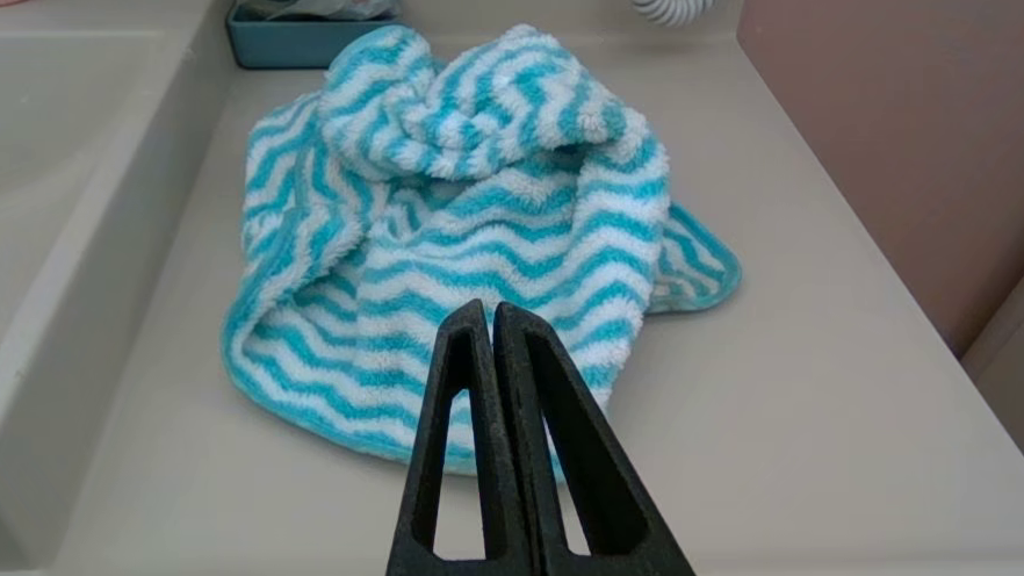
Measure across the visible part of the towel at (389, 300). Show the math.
Physical size ≈ 19.0 cm
Edges: (264, 408), (621, 101)
Size in pixels = √((621 − 264)² + (408 − 101)²) = 471 px
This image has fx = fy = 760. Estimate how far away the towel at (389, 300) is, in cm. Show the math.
Distance = focal length × physical size ÷ size in pixels = 760 × 19.0 ÷ 471 = 30.7 cm
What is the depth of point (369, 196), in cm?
34.5
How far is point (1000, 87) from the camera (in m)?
0.544
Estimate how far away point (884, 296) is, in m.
0.349
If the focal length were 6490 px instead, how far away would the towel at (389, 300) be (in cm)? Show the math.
Distance = focal length × physical size ÷ size in pixels = 6490 × 19.0 ÷ 471 = 261.8 cm
